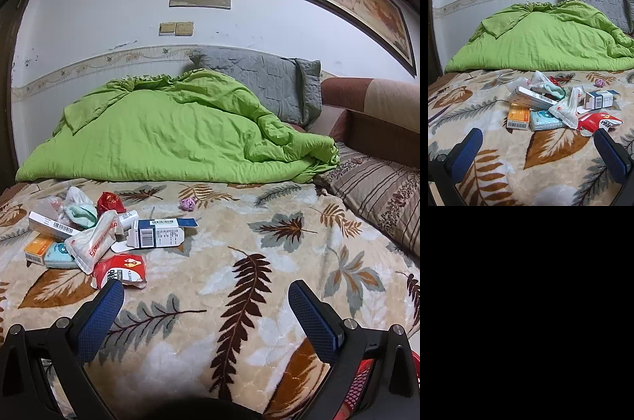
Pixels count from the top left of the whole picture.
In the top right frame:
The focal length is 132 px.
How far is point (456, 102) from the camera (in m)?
0.372
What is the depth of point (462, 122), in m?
0.290
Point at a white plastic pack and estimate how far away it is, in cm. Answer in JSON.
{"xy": [566, 110], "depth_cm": 27.4}
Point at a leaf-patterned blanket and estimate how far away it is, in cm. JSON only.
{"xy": [550, 154], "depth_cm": 21.2}
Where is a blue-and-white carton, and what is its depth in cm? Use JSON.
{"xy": [600, 99], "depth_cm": 32.4}
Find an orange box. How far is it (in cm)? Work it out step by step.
Pixel: (517, 117)
Edges: (507, 116), (529, 118)
Span in the image = √((529 - 507)² + (118 - 116)²) = 22 px
True span ≈ 4.6 cm
Depth = focal length × true span / span in the image = 132 × 4.6 / 22 = 27.6 cm
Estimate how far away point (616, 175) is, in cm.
6.2
